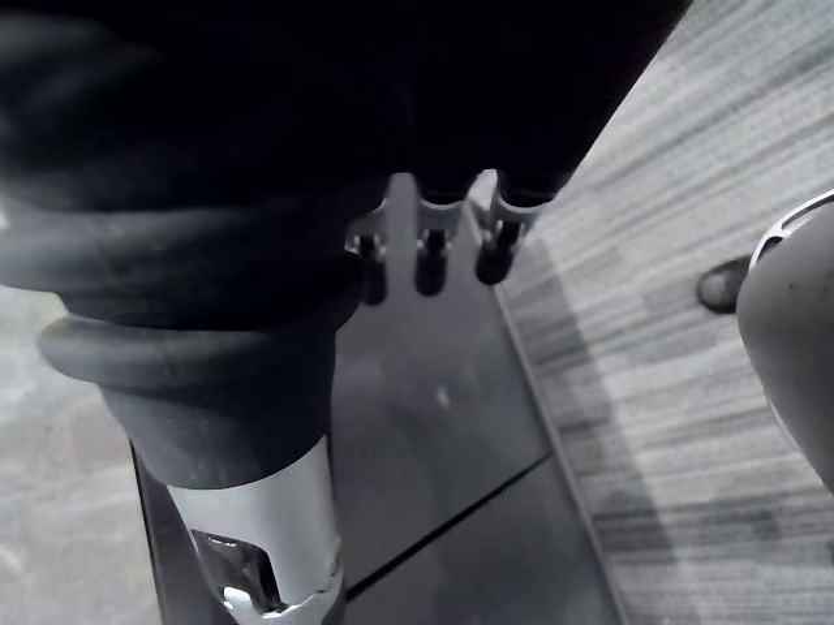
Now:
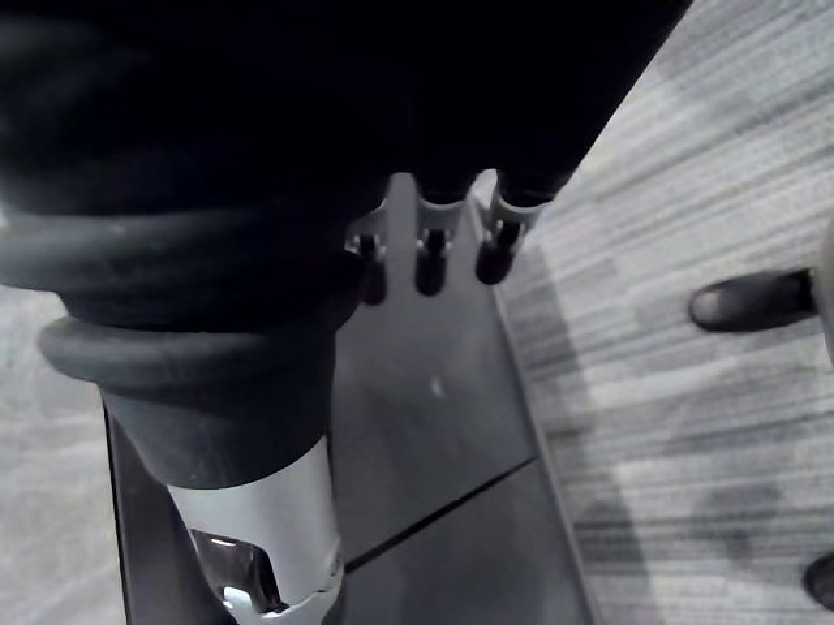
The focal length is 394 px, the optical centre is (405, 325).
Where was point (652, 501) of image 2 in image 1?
[674, 488]
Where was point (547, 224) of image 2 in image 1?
[548, 218]
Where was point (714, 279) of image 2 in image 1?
[721, 259]
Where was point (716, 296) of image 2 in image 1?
[723, 277]
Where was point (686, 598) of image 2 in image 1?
[716, 582]
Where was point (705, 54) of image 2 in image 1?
[694, 32]
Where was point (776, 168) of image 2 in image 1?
[775, 143]
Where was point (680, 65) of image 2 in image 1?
[670, 46]
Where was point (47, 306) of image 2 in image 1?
hidden
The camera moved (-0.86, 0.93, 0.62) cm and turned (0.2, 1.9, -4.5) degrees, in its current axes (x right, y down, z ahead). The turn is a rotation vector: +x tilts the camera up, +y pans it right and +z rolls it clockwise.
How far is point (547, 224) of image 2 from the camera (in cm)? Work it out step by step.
Match in image 1: (548, 218)
Lens distortion: small
Corrected for the turn = (548, 218) rotated by (-0.2, -1.9, 4.5) degrees = (541, 232)
Shift in y = 232 - 224 = 8 px, too small to triangulate
Estimated depth ~ 62.9 cm
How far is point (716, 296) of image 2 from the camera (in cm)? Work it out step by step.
Match in image 1: (723, 277)
Lens distortion: small
Corrected for the turn = (723, 277) rotated by (-0.2, -1.9, 4.5) degrees = (705, 304)
Shift in x = 705 - 716 = -11 px
Pixels from centre = 705 - 405 = 300 px
Depth = (focal length * move right - pixels from centre * move ahead) / shift = (394 * (-0.86) - 300 * 0.62) / (-11) = (-338.84 - 186) / (-11) = -524.84 / (-11) = 47.7 cm
